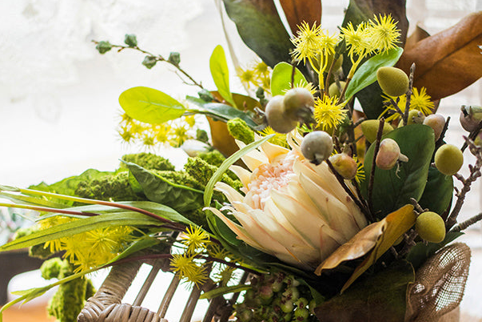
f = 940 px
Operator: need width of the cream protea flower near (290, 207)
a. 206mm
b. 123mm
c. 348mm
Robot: b. 123mm
